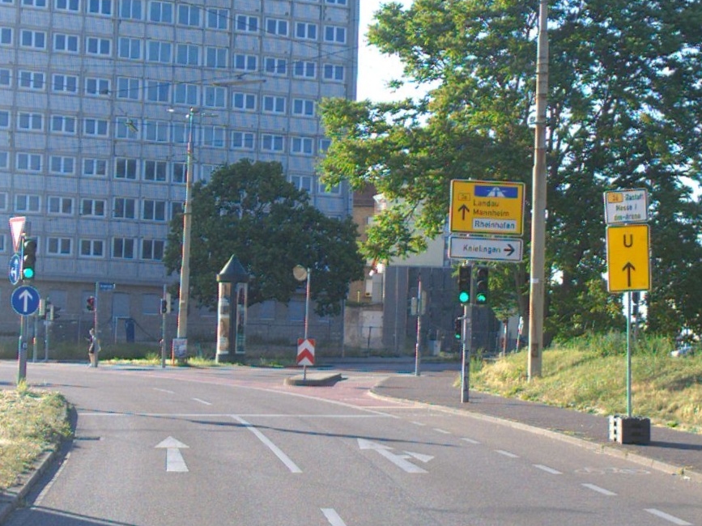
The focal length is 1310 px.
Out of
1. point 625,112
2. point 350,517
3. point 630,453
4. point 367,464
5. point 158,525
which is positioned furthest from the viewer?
point 625,112

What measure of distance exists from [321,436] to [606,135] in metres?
32.8

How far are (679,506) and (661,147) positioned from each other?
38.8m

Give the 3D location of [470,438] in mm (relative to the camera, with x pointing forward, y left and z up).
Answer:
(19982, -1829, -2556)

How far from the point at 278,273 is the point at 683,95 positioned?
29328mm

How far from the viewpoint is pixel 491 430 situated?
21.6m

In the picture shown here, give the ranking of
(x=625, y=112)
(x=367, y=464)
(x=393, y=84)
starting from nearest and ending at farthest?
(x=367, y=464) → (x=625, y=112) → (x=393, y=84)

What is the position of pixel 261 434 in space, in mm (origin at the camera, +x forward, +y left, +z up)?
(19946, 1385, -2519)

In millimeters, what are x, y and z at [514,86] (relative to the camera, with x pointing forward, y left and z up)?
(50804, -6251, 6461)

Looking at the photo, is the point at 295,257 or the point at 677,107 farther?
the point at 295,257

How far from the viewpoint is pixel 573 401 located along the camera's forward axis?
28.0 metres

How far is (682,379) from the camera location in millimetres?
25727

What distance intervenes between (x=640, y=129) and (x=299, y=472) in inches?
1923

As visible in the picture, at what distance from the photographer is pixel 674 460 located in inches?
619

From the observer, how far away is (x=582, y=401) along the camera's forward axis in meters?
27.3

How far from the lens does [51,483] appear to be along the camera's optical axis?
1330cm

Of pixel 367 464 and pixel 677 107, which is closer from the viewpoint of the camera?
pixel 367 464

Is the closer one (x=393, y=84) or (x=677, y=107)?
(x=677, y=107)

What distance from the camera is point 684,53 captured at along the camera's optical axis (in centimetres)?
5444

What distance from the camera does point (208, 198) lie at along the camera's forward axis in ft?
262

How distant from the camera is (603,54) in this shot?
60691mm

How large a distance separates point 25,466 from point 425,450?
6.07m

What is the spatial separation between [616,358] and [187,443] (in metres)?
15.6
